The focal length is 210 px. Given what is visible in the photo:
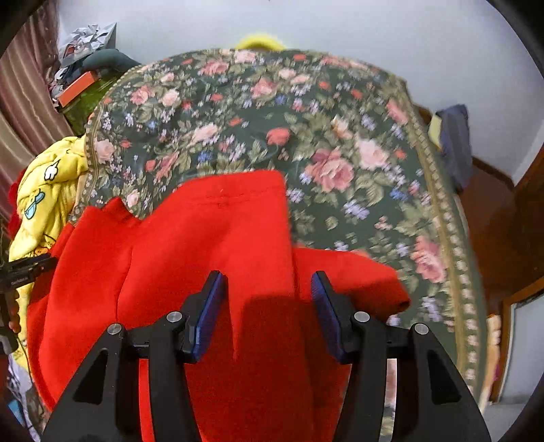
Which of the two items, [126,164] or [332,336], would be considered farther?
[126,164]

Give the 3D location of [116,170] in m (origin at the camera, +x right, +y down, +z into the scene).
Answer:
(-0.303, -0.109, 0.337)

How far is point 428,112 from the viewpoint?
38.3 centimetres

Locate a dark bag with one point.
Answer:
(452, 142)

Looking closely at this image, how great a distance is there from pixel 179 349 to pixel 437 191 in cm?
33.7

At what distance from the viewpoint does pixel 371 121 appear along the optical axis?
0.271 meters

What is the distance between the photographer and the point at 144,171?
34.3 cm

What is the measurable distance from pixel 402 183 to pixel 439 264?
0.388 ft

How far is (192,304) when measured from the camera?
0.084 metres

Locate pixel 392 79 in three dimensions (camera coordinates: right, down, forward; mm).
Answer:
(299, -341, 337)

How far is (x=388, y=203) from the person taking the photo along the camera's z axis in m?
0.222

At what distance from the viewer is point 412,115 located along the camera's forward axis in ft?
0.986

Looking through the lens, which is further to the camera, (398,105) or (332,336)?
(398,105)

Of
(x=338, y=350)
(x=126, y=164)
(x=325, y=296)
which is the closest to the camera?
(x=338, y=350)

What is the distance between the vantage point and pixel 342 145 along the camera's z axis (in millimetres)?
250

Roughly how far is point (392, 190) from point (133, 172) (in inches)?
17.38

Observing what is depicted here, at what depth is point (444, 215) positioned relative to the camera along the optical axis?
0.205m

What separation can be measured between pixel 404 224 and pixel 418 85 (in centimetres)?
113.0
